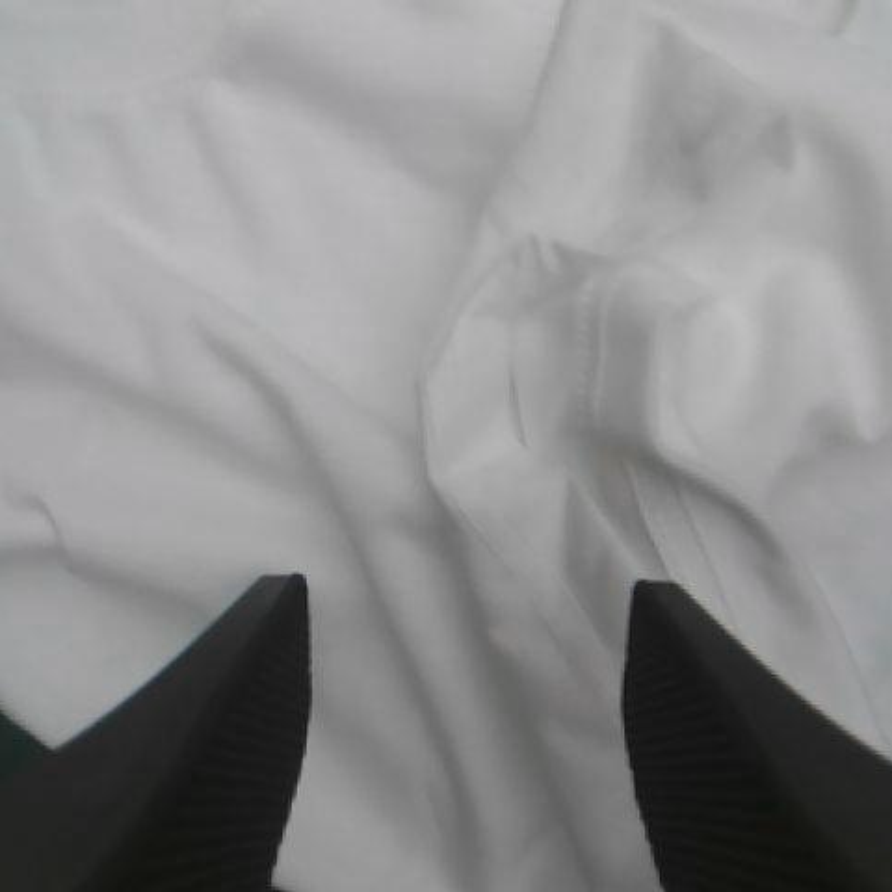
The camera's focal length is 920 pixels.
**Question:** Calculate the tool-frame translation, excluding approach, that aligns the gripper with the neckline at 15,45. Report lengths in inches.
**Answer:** The gripper should go 4.2 in left and 2.9 in up.

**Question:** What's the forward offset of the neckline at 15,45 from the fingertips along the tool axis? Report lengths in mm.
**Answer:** About 133 mm along the axis.

